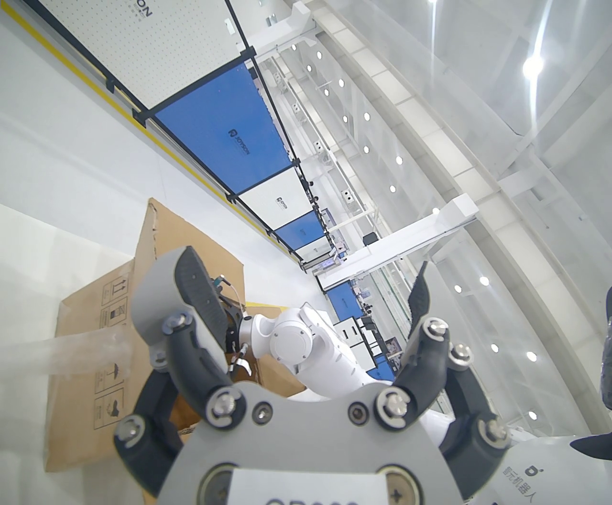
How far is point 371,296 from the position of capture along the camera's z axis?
761.7 centimetres

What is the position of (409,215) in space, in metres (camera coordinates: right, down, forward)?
(3.210, -1.219, 7.359)

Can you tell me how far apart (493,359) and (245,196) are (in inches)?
305.73

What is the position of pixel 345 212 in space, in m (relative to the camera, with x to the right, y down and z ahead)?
(1.212, -1.386, 7.816)

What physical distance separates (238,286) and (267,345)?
0.231 metres

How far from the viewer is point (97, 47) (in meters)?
1.391

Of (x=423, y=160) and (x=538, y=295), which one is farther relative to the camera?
(x=423, y=160)

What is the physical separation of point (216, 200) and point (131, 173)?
1225 millimetres

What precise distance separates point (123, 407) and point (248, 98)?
257.6 cm

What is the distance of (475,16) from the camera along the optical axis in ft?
12.489

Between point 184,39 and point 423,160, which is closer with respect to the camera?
point 184,39

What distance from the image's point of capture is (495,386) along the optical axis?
19.627 feet

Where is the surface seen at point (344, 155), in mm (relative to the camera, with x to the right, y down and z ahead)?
(1229, -3489, 8131)

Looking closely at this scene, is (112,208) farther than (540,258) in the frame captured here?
No

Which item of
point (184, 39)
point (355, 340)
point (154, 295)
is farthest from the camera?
point (355, 340)

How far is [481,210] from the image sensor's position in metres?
5.117

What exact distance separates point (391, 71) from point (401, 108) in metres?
1.237

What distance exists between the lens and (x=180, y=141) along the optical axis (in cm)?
220.8

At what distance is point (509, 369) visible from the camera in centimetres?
597.1

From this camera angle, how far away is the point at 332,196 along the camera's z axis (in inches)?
308.79

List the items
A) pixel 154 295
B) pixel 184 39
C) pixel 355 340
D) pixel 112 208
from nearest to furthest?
pixel 154 295 < pixel 112 208 < pixel 184 39 < pixel 355 340

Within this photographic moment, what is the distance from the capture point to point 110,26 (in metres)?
1.332

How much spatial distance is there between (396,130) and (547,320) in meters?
5.924
